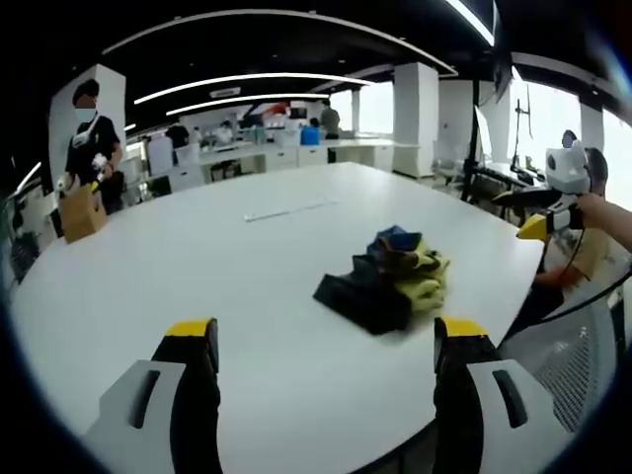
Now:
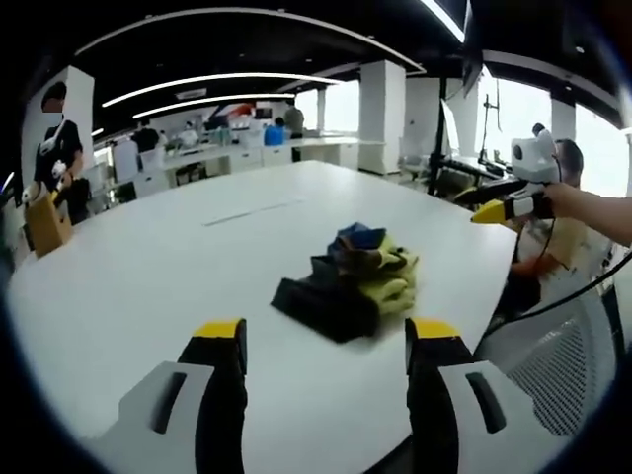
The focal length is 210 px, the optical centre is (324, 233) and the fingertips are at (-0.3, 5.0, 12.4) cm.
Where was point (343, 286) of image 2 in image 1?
[382, 283]
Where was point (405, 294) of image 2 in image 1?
[436, 294]
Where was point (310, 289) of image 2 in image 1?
[352, 286]
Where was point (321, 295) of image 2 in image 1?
[362, 291]
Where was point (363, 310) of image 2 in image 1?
[398, 306]
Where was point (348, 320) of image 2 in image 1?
[383, 315]
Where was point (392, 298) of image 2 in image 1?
[425, 296]
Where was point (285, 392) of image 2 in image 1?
[321, 378]
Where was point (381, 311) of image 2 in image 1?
[414, 308]
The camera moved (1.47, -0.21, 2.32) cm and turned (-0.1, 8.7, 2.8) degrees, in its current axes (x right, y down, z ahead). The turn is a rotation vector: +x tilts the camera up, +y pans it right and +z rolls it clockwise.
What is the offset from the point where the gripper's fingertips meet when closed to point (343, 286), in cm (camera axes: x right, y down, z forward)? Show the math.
In image 1: (382, 283)
Lens distortion: small
Without the rotation = (382, 283) rotated by (0.1, -8.7, -2.8) degrees = (351, 279)
Disparity in x = 351 - 343 = 8 px, too small to triangulate
Depth by eye ~ 25.0 cm
Right of the camera = (x - centre x) * depth / focal length = (343 - 324) * 25.0 / 210 = 2.3 cm
Down from the camera = (y - centre y) * depth / focal length = (286 - 233) * 25.0 / 210 = 6.3 cm
Offset = (right, down, depth) - fingertips = (2.3, 6.3, 25.0) - (-0.3, 5.0, 12.4) = (2.6, 1.3, 12.6) cm
Would closing now pinch that exact spot? no
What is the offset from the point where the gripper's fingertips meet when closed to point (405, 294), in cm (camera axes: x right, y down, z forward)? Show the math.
In image 1: (436, 294)
Lens distortion: too large to triangulate
Depth by eye ~ 23.9 cm
Right of the camera ~ 10.0 cm
Down from the camera ~ 7.6 cm
Offset = (right, down, depth) - fingertips = (10.0, 7.6, 23.9) - (-0.3, 5.0, 12.4) = (10.3, 2.6, 11.5) cm
Would closing now pinch that exact spot? no
